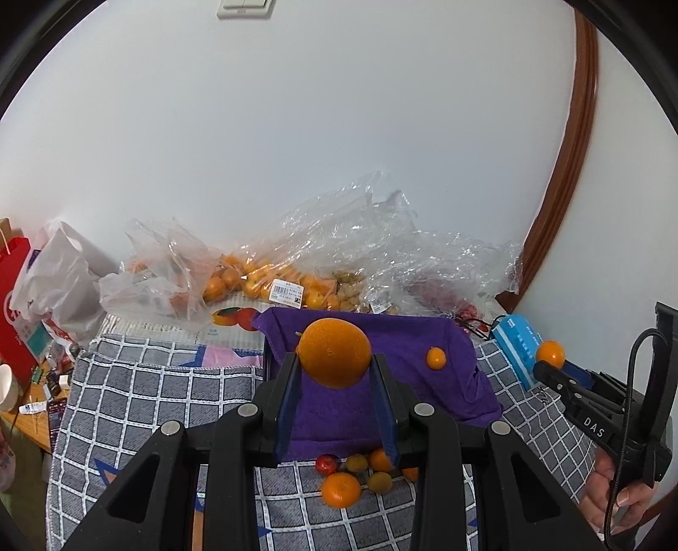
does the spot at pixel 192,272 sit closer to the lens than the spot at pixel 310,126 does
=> yes
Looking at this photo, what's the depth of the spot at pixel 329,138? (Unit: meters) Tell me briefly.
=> 0.37 metres.
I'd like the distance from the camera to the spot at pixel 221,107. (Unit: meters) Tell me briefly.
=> 0.30 metres.
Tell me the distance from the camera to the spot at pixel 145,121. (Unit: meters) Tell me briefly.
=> 0.27 metres, roughly.
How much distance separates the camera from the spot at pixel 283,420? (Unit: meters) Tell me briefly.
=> It's roughly 0.07 metres from the lens.
